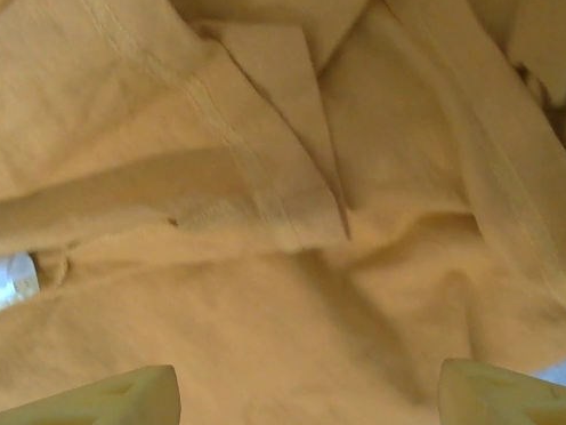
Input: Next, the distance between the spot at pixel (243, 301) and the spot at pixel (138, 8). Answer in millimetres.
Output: 100
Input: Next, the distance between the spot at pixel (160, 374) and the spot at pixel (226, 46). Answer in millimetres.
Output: 94
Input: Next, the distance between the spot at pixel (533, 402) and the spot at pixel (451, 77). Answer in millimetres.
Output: 97
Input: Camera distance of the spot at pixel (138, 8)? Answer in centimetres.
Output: 12.3
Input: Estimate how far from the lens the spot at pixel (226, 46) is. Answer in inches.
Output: 5.3
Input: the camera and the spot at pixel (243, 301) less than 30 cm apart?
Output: Yes.
